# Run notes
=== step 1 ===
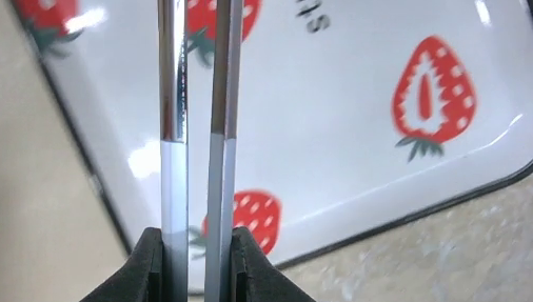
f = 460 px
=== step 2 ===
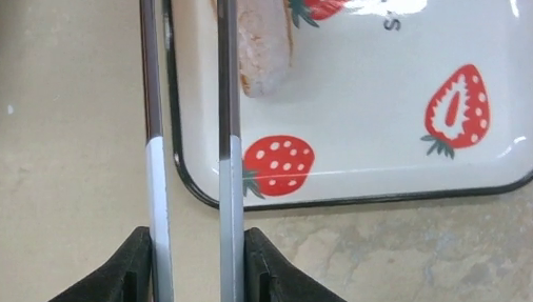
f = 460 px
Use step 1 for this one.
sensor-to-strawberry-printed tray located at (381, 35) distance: 27.8 cm
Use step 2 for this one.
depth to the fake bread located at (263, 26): 30.1 cm
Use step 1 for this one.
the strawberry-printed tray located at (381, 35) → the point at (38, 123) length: 21.9 cm
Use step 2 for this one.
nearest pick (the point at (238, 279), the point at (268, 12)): the point at (238, 279)
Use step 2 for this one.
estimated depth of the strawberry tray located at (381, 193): 34.3 cm
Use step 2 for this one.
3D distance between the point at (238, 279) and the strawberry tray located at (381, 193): 23.2 cm
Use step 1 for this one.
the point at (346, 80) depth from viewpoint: 28.0 cm
